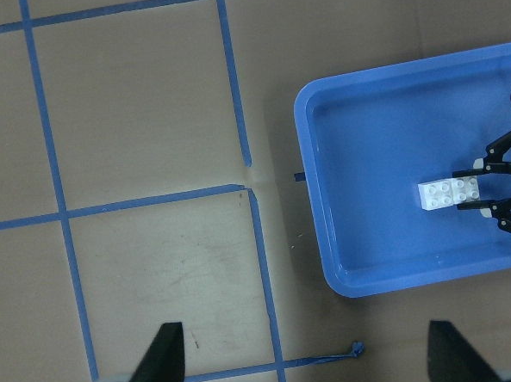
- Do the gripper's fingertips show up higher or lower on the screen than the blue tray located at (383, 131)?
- In the camera image, the gripper's fingertips appear lower than the blue tray located at (383, 131).
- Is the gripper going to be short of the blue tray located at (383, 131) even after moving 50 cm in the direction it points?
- Nope
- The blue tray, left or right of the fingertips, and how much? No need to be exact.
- Around 12 cm right.
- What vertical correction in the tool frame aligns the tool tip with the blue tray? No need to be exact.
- That's 8 cm up, gripper frame.
